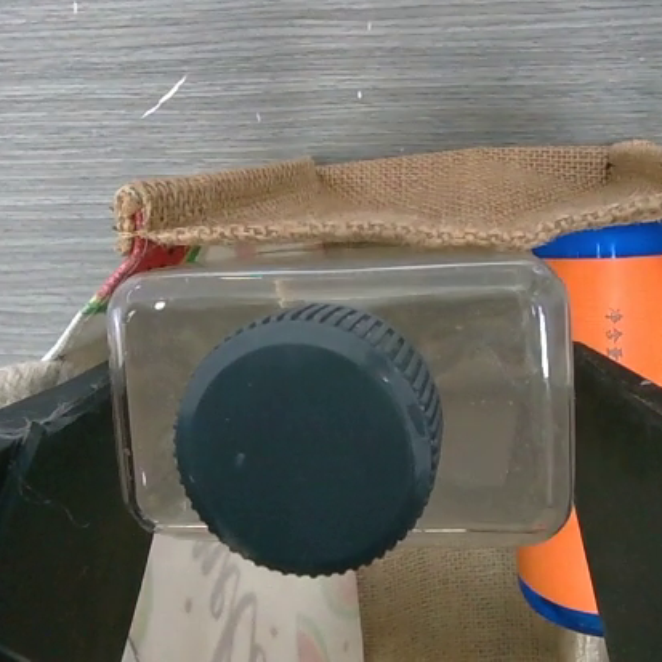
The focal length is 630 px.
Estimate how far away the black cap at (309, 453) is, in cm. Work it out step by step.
Actual span ≈ 3.3 cm
Endpoints: (309, 305), (309, 574)
Span in pixels = 574 - 305 = 269 px
Distance = focal length · actual span / span in pixels = 630 · 3.3 / 269 = 7.7 cm
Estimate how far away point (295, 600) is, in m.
0.223
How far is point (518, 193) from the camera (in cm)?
23.0
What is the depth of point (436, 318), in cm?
9.4
